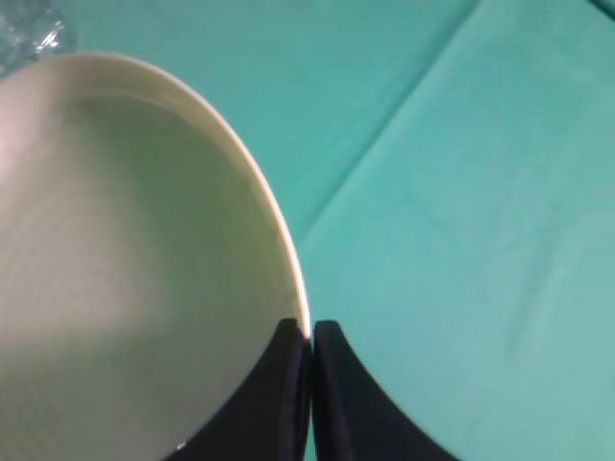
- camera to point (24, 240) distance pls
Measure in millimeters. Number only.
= 148
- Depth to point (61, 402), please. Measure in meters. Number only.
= 0.140
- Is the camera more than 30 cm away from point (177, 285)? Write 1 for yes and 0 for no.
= 0
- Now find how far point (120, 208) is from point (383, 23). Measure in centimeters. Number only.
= 27.7
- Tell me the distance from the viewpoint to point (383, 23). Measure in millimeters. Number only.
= 355
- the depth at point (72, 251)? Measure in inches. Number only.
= 5.7
